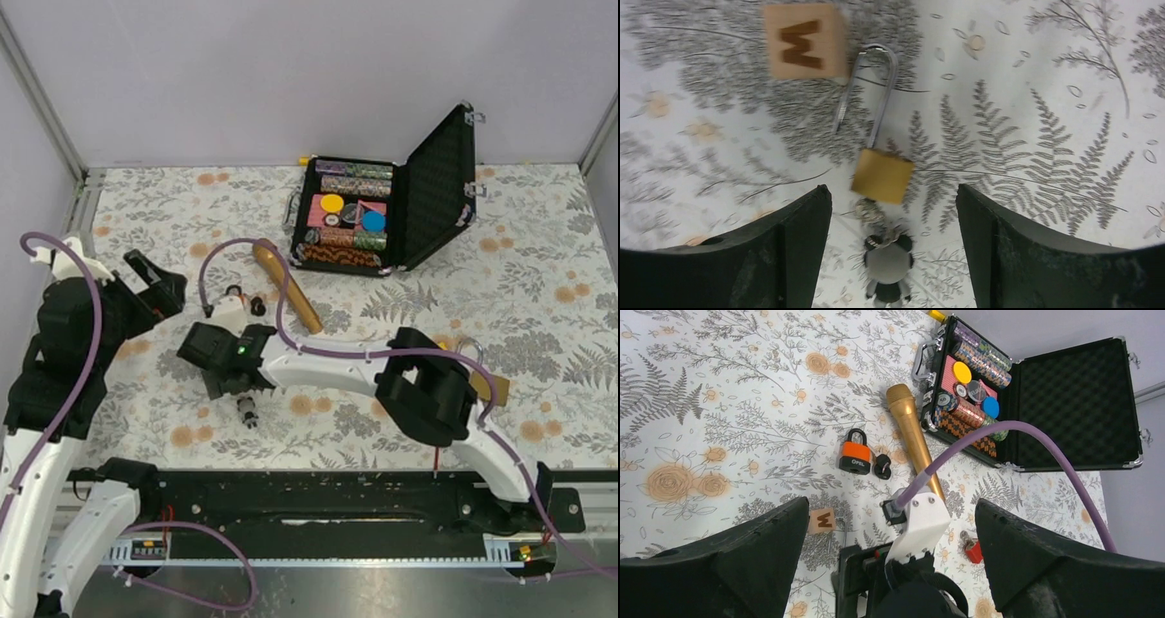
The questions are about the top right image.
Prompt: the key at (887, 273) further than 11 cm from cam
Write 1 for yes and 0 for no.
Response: 1

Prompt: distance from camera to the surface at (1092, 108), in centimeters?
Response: about 14.8 cm

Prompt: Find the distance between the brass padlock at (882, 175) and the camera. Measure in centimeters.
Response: about 15.1 cm

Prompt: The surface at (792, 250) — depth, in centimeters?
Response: about 9.6 cm

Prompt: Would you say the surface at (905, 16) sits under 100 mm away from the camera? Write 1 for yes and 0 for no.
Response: 0

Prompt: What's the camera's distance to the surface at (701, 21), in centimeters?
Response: about 14.3 cm

